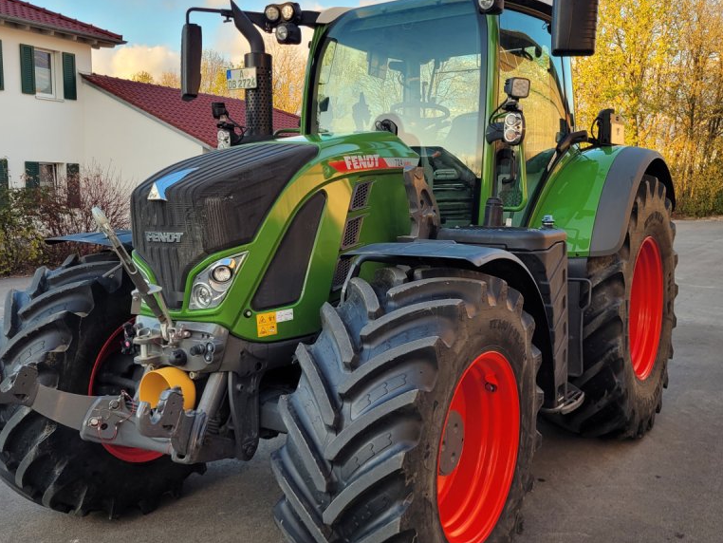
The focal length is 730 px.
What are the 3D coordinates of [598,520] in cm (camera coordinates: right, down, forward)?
(107, 113, 332)

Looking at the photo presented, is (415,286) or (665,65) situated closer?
(415,286)

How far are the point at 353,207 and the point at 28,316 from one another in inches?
59.6

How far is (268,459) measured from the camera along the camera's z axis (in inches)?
162

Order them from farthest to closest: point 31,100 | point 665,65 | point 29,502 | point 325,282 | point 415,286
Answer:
point 665,65 > point 31,100 > point 29,502 > point 325,282 > point 415,286

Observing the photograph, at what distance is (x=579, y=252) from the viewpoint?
151 inches

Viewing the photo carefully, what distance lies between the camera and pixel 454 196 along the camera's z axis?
3690 mm

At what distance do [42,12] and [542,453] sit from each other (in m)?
19.7

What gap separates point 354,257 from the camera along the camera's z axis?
10.2ft

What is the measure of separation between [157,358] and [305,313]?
1.97 ft

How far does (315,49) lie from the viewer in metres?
4.13

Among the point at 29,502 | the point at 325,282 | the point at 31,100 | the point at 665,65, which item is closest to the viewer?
the point at 325,282

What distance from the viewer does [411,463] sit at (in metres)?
2.20

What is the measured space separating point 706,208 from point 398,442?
2403 cm

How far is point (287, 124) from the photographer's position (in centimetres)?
2311

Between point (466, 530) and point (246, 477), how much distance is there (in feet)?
4.93

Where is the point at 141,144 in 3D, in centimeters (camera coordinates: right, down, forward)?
(-615, -355, 2051)

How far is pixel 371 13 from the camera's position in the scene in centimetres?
395

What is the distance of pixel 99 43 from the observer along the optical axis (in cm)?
2041

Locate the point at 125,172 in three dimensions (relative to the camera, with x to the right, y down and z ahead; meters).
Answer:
(-6.67, -2.81, 20.73)

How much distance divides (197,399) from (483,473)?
1.18 metres

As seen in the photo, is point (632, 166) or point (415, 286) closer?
point (415, 286)

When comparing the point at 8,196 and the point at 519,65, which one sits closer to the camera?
the point at 519,65
